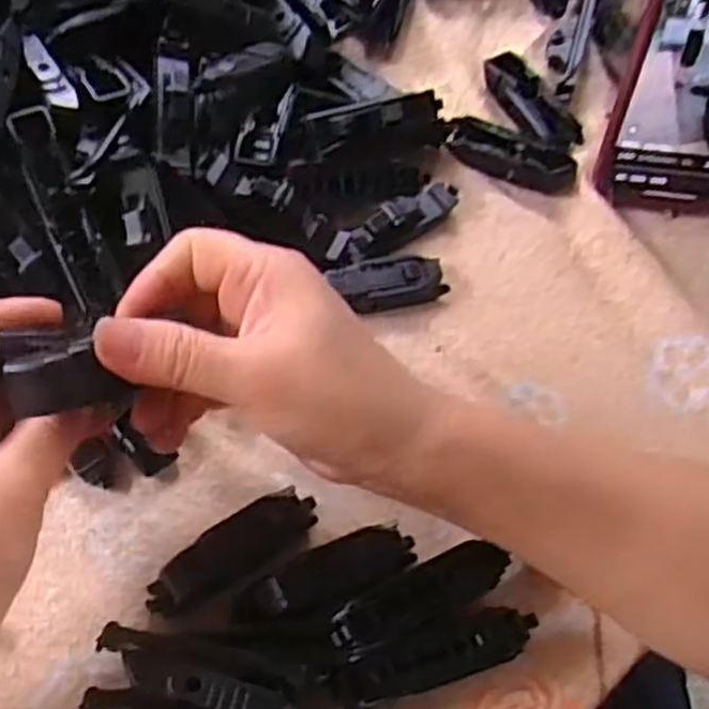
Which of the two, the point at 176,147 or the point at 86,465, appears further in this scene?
the point at 176,147

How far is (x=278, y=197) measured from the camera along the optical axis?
35.2cm

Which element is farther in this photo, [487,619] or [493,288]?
[493,288]

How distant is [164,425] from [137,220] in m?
0.11

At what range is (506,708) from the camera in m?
0.30

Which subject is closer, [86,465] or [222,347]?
[222,347]

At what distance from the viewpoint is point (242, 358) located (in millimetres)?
236

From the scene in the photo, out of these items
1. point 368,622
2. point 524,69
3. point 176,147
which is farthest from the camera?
point 524,69

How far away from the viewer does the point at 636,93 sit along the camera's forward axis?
0.40 metres

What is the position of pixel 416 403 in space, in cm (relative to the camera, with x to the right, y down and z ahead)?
(1.8, 1.8, 25.4)

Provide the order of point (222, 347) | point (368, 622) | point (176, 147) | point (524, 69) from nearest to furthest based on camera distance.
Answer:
1. point (222, 347)
2. point (368, 622)
3. point (176, 147)
4. point (524, 69)

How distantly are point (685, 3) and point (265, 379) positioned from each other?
26.7cm

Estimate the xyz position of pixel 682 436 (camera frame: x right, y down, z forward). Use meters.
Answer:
(0.142, 0.041, 0.366)

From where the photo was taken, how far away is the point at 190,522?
31.5 cm

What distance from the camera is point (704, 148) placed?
403mm

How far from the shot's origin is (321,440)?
242 mm

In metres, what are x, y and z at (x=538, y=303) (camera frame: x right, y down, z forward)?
(0.083, -0.020, 0.390)

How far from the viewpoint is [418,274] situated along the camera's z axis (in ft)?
1.23

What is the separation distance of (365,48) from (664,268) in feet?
0.64

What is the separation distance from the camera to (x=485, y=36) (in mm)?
459

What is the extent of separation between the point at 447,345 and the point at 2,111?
226 millimetres

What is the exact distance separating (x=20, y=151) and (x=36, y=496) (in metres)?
0.17

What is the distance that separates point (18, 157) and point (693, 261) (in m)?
0.32
